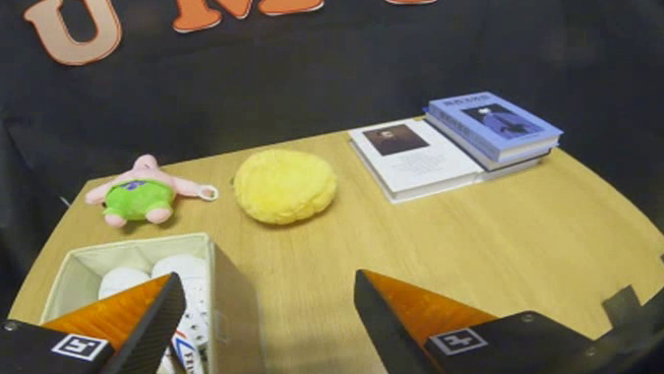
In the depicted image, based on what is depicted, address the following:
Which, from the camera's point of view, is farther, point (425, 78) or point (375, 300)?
point (425, 78)

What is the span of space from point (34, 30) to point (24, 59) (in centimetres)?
9.1

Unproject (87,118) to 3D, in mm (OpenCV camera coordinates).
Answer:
(-636, -180, 590)

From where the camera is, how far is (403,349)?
9.6cm

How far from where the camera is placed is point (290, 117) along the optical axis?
738mm

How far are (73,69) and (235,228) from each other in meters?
0.60

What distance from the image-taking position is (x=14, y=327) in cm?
5.1

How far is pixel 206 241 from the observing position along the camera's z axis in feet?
0.87

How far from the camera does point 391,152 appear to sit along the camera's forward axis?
581mm

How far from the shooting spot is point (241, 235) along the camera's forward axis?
0.46 metres

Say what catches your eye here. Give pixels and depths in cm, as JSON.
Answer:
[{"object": "table", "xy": [502, 244], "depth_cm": 40.3}, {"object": "white booklet", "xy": [414, 159], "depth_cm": 55.7}, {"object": "beige storage box", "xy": [230, 315], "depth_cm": 24.8}, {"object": "round yellow plush", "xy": [286, 186], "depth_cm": 43.1}]

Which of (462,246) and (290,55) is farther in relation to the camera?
(290,55)

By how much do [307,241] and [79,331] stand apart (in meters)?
0.38

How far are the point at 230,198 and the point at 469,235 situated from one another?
41.6 centimetres

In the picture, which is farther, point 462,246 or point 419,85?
point 419,85

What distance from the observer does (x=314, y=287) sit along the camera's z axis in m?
0.38

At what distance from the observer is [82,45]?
48.0 cm

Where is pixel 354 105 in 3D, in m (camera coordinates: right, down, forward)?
(0.063, -0.207, 0.760)
